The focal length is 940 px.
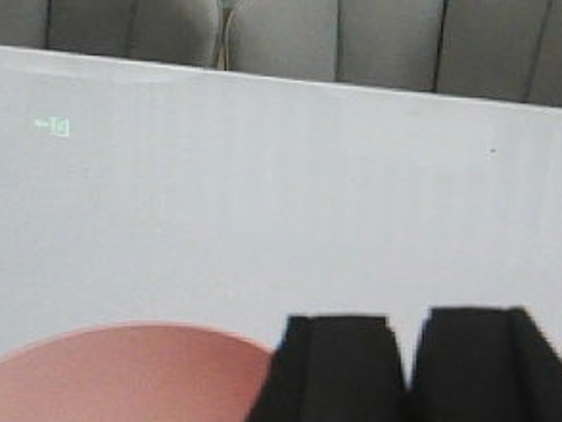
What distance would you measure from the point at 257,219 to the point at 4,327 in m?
0.181

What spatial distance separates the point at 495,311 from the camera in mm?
114

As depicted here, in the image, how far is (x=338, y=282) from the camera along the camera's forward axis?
555mm

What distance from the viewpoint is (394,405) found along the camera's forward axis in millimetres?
95

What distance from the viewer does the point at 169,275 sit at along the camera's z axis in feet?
1.821

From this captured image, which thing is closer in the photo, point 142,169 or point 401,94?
point 142,169

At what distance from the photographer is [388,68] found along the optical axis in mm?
1157

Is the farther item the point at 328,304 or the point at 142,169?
the point at 142,169

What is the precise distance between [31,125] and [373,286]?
0.341 meters

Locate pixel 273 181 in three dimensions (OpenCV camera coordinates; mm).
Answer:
(-5, -21, 680)

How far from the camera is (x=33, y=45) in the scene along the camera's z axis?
1.254m

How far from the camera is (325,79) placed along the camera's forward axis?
1151 mm

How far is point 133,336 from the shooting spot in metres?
0.395

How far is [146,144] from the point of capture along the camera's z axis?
733 millimetres

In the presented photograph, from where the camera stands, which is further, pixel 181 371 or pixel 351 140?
pixel 351 140

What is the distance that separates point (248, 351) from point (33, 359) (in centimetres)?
8.1

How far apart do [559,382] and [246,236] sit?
510 mm

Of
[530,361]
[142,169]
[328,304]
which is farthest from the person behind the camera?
[142,169]

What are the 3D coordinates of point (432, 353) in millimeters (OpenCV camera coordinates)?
(17, 16, 105)

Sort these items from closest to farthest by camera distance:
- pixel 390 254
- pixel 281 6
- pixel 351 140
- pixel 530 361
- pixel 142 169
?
1. pixel 530 361
2. pixel 390 254
3. pixel 142 169
4. pixel 351 140
5. pixel 281 6

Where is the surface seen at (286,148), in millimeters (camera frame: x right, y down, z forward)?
(4, -48, 737)

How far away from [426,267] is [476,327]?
470mm

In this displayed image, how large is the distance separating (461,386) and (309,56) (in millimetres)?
1056
